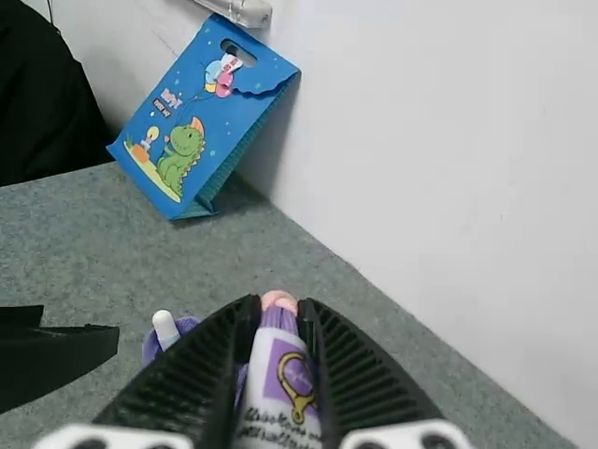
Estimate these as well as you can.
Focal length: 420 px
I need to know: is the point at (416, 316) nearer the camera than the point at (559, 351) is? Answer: no
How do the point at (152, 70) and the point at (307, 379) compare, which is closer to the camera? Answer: the point at (307, 379)
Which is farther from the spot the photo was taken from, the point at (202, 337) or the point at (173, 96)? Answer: the point at (173, 96)
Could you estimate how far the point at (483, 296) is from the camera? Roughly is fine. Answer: 48 cm
